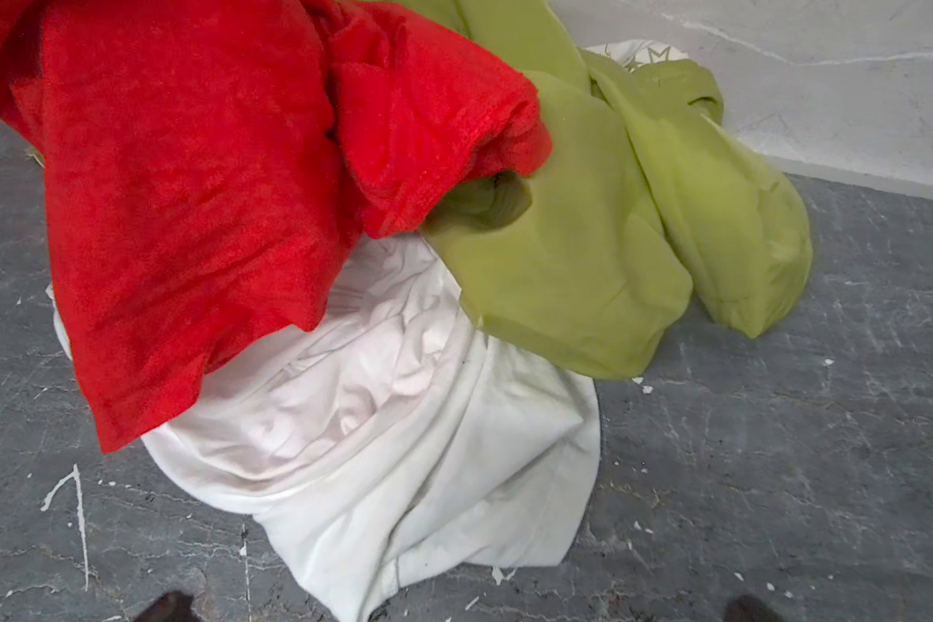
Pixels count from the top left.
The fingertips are seventeen centimetres off the floor.
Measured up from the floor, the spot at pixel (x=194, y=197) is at sixteen centimetres.
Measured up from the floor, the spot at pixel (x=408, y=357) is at five centimetres.
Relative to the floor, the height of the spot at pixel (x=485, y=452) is three centimetres.
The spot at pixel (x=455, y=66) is seventeen centimetres above the floor.
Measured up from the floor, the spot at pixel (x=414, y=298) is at six centimetres.
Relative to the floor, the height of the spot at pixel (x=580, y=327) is seven centimetres.
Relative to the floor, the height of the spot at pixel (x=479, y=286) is nine centimetres.
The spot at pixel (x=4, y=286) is zero centimetres above the floor.
